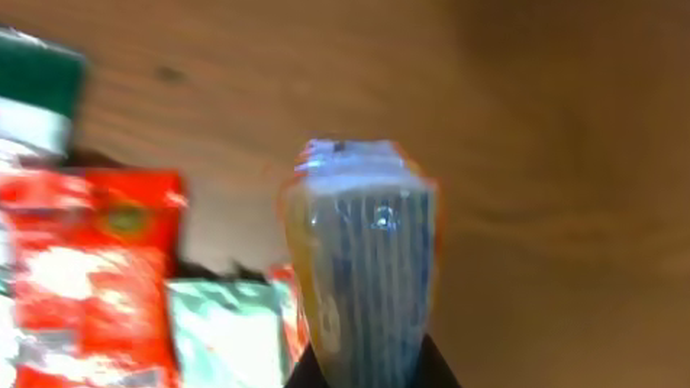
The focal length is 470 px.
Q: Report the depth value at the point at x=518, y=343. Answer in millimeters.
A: The depth is 372 mm.
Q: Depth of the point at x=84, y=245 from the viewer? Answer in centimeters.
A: That's 31.3 cm.
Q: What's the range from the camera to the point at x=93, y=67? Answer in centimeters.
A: The point at x=93, y=67 sits about 32.6 cm away.
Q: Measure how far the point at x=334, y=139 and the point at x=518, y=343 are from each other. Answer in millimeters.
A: Somewhere around 220 mm.
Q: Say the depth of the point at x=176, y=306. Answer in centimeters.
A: It's 33.2 cm away.
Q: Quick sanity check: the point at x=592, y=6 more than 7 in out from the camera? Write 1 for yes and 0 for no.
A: 1
